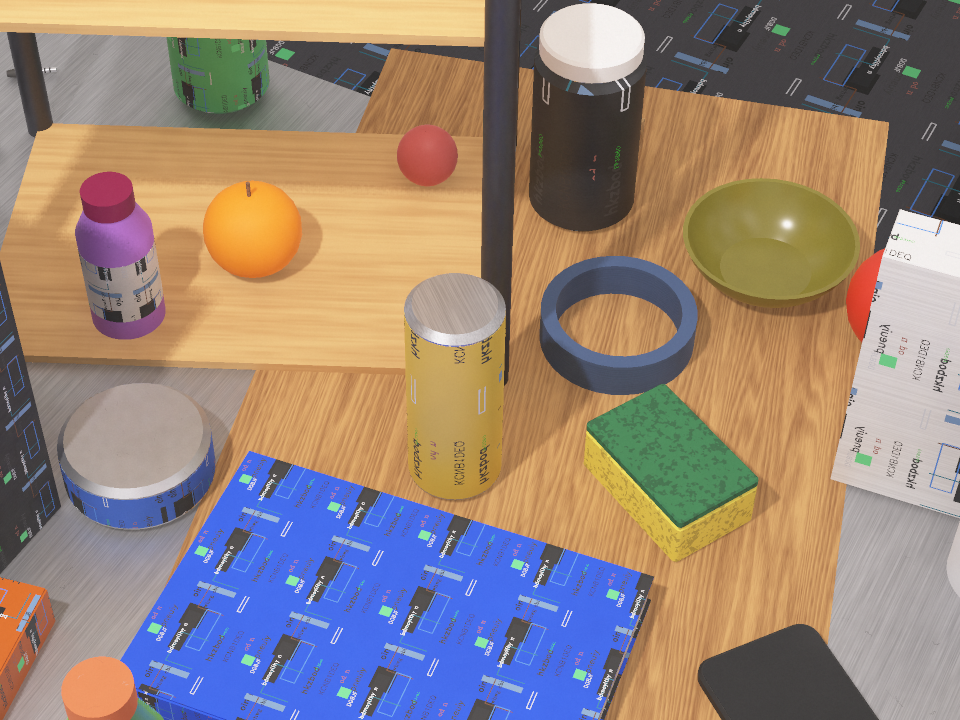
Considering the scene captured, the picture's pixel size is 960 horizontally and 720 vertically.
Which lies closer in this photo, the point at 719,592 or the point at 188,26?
the point at 188,26

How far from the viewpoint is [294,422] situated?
42.70 inches

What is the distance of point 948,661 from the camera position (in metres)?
0.977

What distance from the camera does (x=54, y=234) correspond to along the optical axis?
1183mm

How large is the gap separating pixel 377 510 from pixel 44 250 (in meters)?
0.310

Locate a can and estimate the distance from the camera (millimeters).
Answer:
(454,384), 971 millimeters

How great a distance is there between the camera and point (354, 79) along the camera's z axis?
2529mm

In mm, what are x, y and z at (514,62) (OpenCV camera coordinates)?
(17, -149, 930)

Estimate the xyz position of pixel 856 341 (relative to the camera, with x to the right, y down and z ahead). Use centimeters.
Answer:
(23.0, -1.1, 113.4)

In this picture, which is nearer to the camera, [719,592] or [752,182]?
[719,592]

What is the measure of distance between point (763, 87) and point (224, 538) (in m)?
1.680

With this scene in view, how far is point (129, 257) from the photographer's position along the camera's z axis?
3.526 feet

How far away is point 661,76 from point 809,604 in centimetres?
162.7

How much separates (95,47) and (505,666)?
608mm

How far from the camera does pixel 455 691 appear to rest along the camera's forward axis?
93.5 cm

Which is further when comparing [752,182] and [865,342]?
[752,182]

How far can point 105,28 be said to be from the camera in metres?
0.931

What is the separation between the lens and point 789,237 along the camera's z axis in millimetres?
1187
